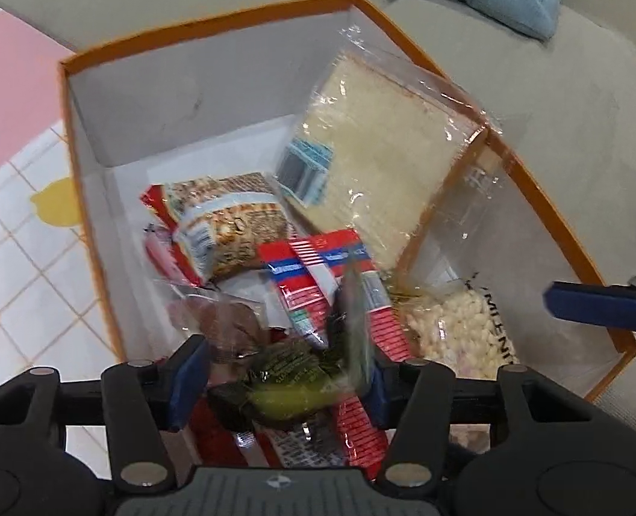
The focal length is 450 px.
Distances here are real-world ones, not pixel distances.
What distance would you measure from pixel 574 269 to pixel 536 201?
0.041 m

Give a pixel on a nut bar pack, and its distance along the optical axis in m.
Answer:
[224, 227], 0.249 m

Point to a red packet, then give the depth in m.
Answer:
[311,275], 0.221 m

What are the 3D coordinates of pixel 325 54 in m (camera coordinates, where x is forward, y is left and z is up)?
(0.314, -0.008, 0.154)

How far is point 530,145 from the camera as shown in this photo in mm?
365

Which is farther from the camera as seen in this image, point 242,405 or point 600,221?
point 600,221

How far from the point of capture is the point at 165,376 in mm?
104

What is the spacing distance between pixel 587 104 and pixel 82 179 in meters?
0.480

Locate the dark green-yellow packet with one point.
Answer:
(287, 377)

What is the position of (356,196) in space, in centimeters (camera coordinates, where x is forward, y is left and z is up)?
(25.9, -2.3, 3.6)

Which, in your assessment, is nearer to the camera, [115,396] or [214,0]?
[115,396]

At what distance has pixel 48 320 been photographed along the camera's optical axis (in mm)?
257

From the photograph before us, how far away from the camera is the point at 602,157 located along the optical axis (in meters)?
0.371

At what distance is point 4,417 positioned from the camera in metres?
0.071

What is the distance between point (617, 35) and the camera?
1.795 ft

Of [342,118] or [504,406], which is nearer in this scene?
[504,406]

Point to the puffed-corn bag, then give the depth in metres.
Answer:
(462, 335), 0.217 metres

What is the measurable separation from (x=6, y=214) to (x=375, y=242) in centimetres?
27.8

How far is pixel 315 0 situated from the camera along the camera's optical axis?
26.9 cm

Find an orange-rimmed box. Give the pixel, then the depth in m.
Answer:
(215,16), 0.245 m

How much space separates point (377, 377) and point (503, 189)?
0.520ft

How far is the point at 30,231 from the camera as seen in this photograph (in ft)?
0.933
